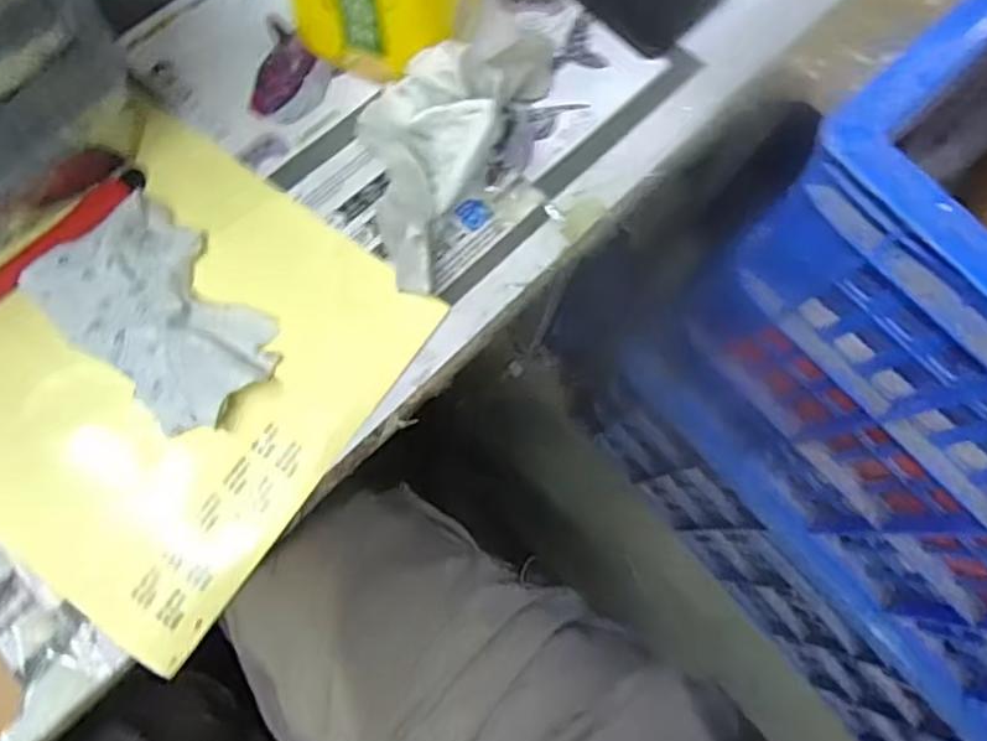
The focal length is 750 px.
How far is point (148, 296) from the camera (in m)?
0.360
